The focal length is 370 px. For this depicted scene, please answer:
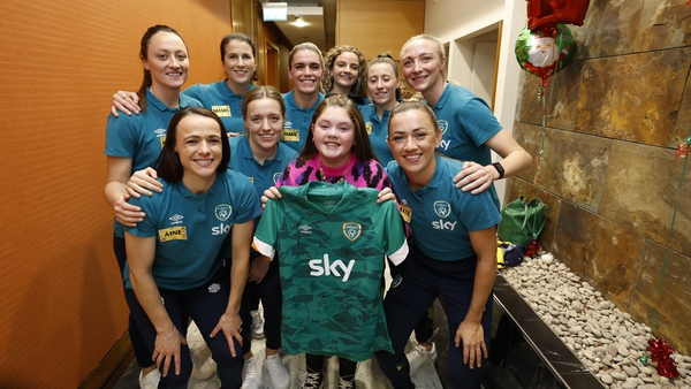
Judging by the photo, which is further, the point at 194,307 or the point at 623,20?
the point at 623,20

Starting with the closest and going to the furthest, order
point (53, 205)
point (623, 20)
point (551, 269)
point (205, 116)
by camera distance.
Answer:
1. point (205, 116)
2. point (53, 205)
3. point (623, 20)
4. point (551, 269)

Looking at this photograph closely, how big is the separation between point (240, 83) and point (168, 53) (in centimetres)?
71

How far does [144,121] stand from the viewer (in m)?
1.76

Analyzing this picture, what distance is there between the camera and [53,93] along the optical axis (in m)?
1.76

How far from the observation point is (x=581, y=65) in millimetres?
2734

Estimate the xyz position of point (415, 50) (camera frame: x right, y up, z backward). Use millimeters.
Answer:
(362, 750, -1924)

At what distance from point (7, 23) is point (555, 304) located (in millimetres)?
3307

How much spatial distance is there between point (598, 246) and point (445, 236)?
1650mm

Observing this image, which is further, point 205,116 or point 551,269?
point 551,269

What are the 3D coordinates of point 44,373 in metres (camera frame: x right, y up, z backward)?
(-1.40, -0.83, -1.72)

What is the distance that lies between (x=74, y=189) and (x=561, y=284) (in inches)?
126

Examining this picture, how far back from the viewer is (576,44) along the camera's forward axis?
2766 mm

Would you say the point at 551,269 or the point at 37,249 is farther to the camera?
the point at 551,269

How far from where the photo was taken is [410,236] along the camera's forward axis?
1750 mm

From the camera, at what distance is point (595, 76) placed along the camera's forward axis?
8.52 feet

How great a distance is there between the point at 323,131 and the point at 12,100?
130 centimetres

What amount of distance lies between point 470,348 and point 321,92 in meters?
2.10

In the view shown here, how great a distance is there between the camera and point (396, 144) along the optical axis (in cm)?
155

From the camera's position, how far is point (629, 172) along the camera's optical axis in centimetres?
233

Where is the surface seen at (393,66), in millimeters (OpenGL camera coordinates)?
(303, 813, -2346)

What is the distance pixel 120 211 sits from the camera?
56.5 inches

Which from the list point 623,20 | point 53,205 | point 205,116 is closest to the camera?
point 205,116
